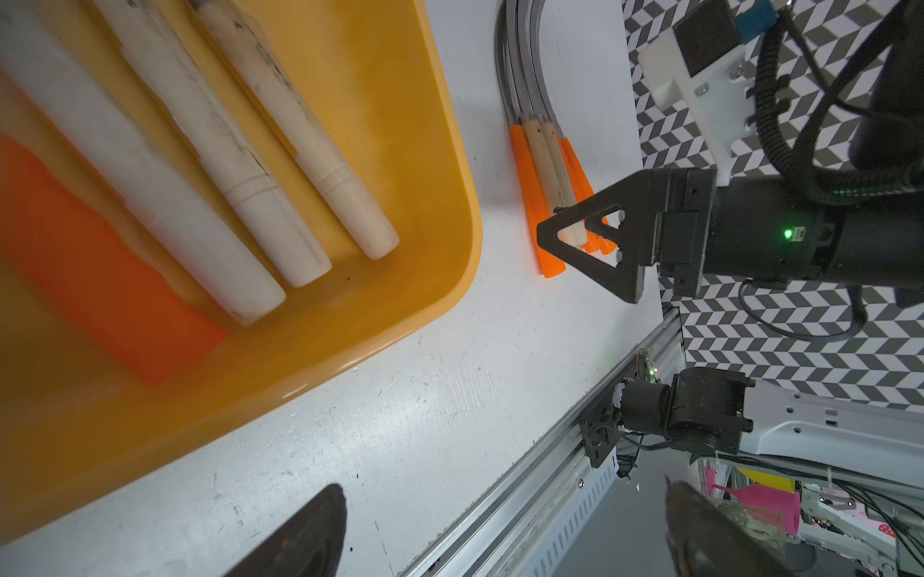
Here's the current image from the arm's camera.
<question>Move the jaws to point at the orange handle at pixel column 130, row 317: how far each way in cm? Roughly is fine.</question>
<answer>14 centimeters to the left; 2 centimeters up</answer>
